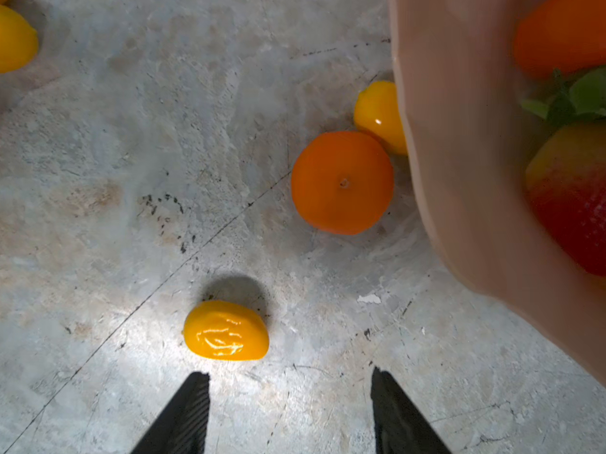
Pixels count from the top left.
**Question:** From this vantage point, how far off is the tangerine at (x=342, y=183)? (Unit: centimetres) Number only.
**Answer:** 13.0

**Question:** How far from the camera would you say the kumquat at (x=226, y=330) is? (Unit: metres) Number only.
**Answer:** 0.141

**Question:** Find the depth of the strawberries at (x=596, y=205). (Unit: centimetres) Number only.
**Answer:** 11.8

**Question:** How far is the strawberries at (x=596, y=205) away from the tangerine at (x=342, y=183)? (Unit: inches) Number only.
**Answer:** 3.6

